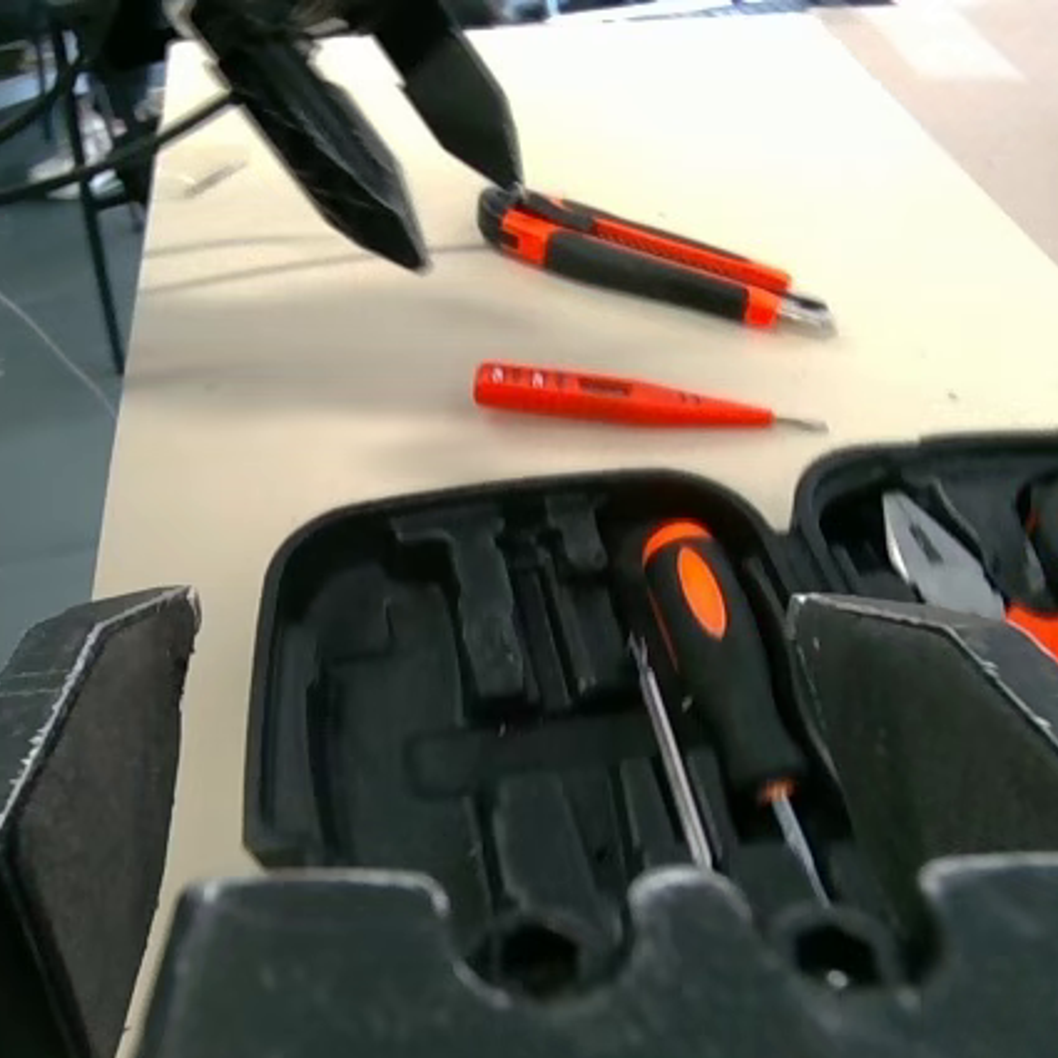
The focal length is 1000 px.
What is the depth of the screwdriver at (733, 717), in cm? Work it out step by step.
Physical span ≈ 1.8 cm
Opposite edges: (705, 729), (774, 702)
Span in the image = √((774 − 705)² + (729 − 702)²) = 74 px
Distance from the camera = focal length × physical span ÷ span in the image = 1000 × 1.8 ÷ 74 = 24.3 cm
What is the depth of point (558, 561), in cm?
28.2
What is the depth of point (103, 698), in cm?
7.4
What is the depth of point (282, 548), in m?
0.272
